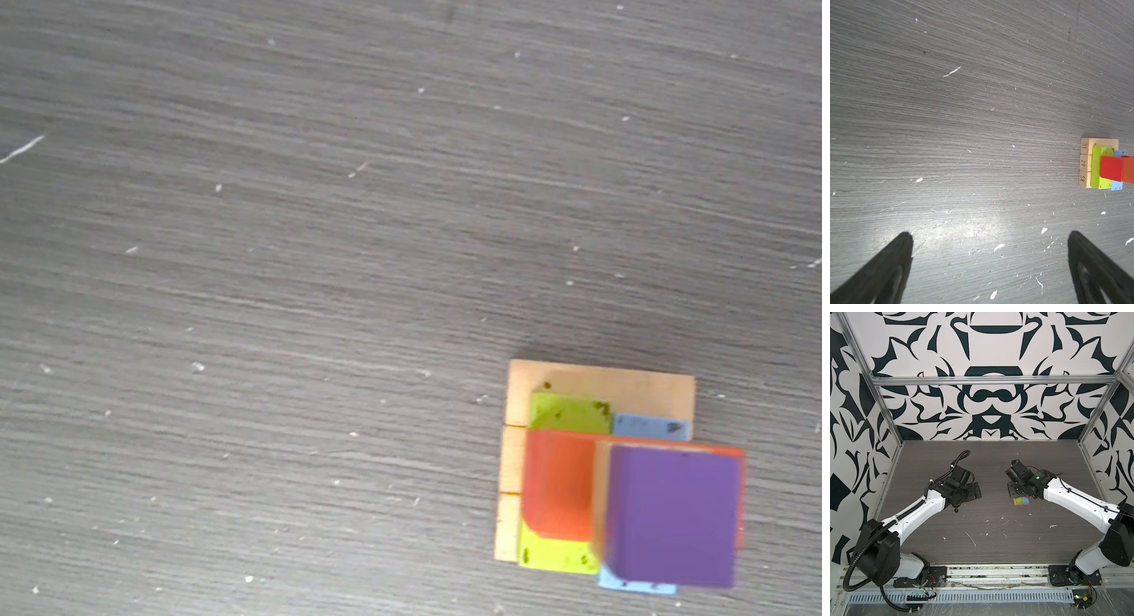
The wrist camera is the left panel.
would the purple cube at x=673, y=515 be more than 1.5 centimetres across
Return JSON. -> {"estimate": true}
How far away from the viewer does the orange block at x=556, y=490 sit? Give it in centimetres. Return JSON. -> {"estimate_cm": 16.6}
